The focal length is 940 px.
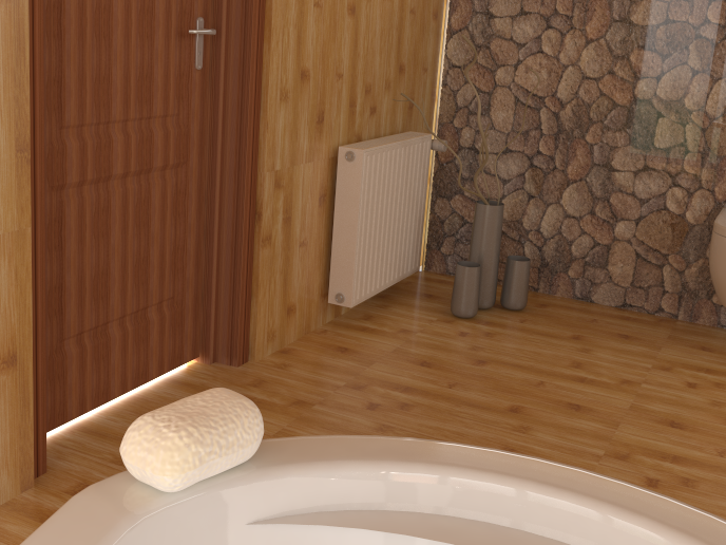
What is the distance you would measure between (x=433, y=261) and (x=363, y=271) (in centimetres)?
94

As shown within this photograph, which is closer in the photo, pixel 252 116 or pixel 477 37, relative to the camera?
pixel 252 116

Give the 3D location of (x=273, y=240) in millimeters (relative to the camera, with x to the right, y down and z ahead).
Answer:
(-302, -109, 3150)

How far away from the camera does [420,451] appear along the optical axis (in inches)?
43.3

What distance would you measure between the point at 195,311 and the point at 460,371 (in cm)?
94

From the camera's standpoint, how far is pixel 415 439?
3.70ft

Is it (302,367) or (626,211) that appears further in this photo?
(626,211)

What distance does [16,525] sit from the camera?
6.93ft

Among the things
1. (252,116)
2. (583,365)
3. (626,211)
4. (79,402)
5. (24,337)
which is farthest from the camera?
(626,211)

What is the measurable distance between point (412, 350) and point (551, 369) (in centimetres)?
50

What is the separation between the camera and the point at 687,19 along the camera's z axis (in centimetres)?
376

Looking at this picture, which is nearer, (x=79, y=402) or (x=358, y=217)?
(x=79, y=402)

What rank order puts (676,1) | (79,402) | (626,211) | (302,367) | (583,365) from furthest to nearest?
(626,211)
(676,1)
(583,365)
(302,367)
(79,402)

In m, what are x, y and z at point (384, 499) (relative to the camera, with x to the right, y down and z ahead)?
(0.02, 0.25, 1.07)

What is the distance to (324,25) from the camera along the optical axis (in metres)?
3.20

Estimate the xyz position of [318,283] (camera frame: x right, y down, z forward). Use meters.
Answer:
(-0.17, 0.04, 3.52)

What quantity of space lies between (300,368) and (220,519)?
218 centimetres

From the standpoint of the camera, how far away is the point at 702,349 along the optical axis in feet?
12.2

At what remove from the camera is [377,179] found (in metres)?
3.53

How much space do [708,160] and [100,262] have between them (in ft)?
8.20

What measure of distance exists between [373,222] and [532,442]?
3.75 ft

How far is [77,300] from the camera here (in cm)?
254

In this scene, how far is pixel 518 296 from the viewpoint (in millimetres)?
3962
